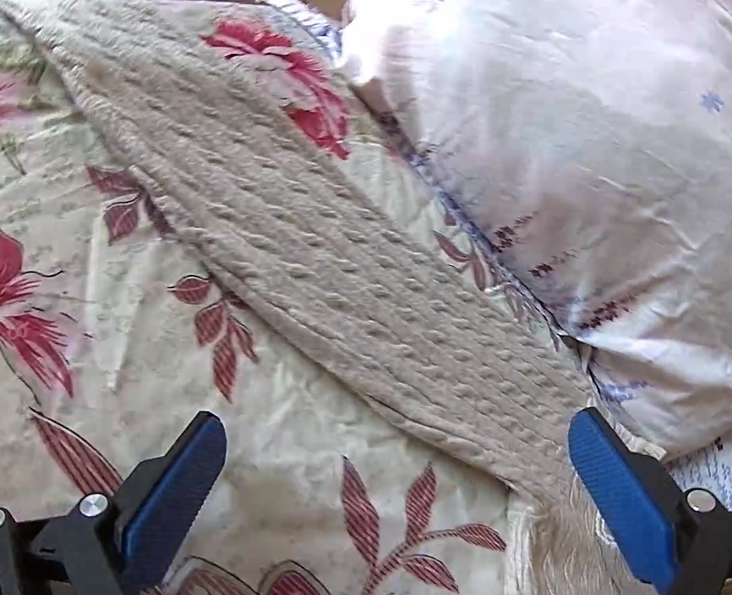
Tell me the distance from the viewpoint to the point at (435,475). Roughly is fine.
Approx. 169 millimeters.
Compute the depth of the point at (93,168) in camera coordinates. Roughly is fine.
Approx. 130 millimeters.
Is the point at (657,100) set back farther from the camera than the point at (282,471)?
Yes.
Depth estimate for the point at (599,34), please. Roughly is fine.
Approx. 201 millimeters.
